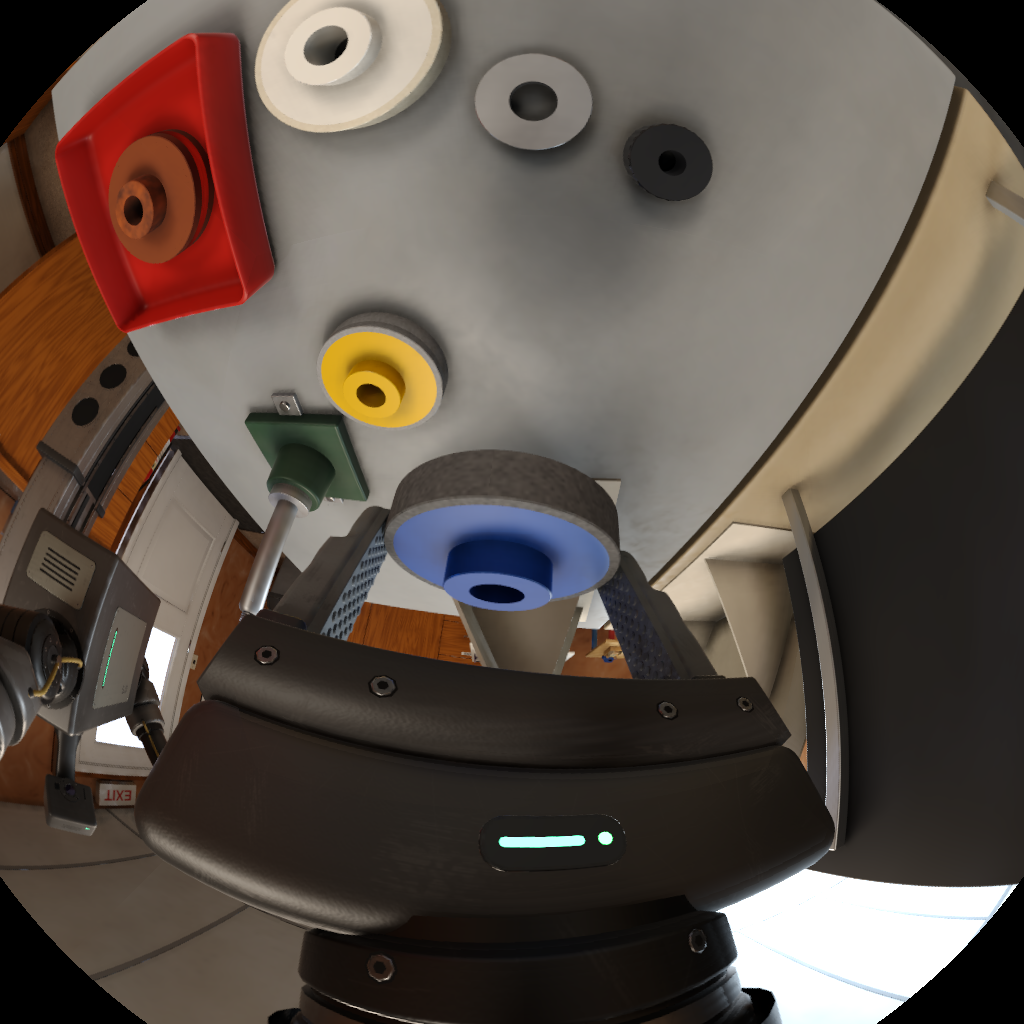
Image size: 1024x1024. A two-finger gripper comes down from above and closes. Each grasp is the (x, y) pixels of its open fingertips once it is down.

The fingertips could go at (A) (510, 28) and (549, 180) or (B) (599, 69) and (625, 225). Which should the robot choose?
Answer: A

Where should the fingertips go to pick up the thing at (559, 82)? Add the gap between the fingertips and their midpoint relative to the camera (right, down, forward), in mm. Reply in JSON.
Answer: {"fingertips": [[461, 131], [611, 80]], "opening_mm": 72, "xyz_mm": [10, -178, 94]}

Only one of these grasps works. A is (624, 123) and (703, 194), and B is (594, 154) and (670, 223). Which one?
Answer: A

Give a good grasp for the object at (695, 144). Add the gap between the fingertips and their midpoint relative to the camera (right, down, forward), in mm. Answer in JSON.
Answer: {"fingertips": [[648, 213], [678, 106]], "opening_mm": 60, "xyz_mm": [69, -160, 109]}

